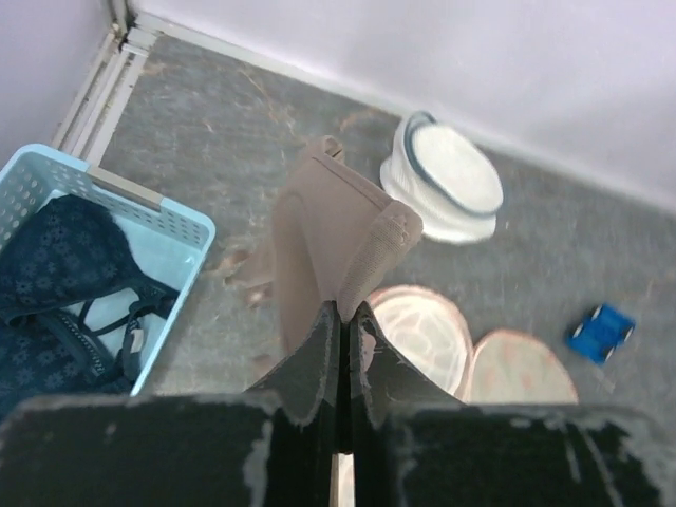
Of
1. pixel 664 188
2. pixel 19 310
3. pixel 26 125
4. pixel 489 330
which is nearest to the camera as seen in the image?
pixel 19 310

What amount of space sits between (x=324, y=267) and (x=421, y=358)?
45.9cm

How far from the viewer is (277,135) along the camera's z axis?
2.080 ft

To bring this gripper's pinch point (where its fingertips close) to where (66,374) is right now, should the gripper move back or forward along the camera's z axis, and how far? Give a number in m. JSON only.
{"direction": "forward", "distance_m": 0.318}

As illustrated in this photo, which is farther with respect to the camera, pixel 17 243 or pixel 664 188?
pixel 664 188

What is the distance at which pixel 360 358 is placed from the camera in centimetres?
9.6

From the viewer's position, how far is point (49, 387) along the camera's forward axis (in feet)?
1.488

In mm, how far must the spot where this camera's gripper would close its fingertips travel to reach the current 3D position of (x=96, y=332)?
423

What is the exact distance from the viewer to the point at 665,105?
60.7 centimetres

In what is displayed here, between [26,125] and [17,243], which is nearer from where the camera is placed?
[17,243]

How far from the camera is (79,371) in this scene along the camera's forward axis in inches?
18.88

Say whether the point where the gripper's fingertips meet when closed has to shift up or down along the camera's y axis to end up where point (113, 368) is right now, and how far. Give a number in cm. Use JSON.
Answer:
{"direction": "down", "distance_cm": 10.0}

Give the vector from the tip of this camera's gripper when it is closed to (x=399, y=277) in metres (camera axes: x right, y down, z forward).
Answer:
(0.081, 0.013, 0.467)

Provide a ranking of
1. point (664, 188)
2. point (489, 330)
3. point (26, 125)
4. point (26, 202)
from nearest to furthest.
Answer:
point (26, 202) → point (26, 125) → point (489, 330) → point (664, 188)

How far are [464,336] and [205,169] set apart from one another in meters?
0.397

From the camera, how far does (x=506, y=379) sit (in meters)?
0.609

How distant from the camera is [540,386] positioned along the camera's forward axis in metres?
0.619

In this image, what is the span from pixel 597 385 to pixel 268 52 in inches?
26.67

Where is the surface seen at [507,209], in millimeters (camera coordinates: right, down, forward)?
(262, -68, 696)

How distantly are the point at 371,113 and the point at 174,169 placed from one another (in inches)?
11.62

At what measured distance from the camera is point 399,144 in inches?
23.06

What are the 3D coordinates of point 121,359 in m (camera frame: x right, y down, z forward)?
(-0.222, 0.109, 0.474)

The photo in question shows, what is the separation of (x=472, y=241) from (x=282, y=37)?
0.390 m

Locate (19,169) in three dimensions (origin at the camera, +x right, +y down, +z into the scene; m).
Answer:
(-0.320, -0.084, 0.466)

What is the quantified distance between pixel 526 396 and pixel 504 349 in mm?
69

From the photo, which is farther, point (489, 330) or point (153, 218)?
point (489, 330)

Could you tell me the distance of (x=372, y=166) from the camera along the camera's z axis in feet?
2.157
